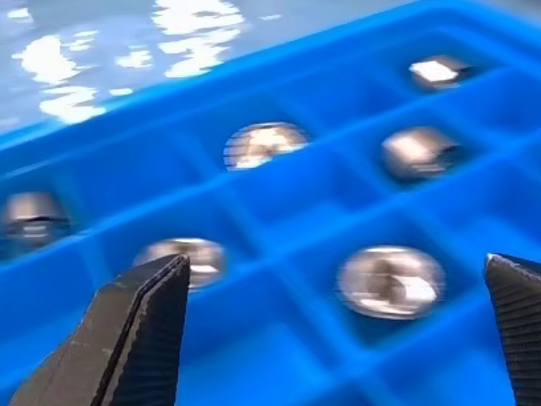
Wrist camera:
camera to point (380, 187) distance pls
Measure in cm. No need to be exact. ~21 centimeters
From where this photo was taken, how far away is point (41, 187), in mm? ~228 millimeters
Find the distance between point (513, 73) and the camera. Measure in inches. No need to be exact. ~10 inches
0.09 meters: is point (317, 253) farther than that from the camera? Yes
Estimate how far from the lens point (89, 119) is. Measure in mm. ~228 millimeters
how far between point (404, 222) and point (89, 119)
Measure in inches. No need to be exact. ~6 inches
